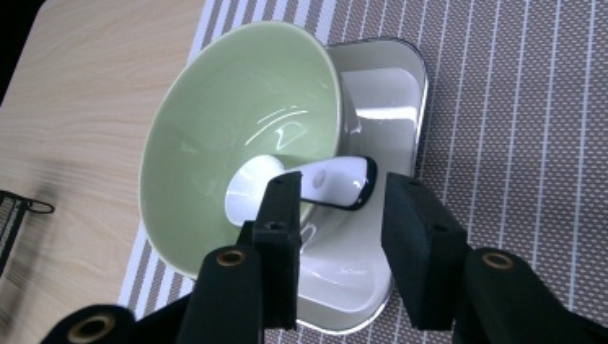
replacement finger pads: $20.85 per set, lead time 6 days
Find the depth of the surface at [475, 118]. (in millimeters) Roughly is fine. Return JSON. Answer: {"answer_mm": 170}
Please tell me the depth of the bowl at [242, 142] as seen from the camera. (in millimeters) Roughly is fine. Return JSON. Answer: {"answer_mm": 216}
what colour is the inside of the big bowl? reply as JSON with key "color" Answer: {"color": "light green"}
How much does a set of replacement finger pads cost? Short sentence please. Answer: A set of replacement finger pads costs $20.85.
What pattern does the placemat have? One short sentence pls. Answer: The placemat has a striped, woven-looking pattern.
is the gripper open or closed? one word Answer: Open
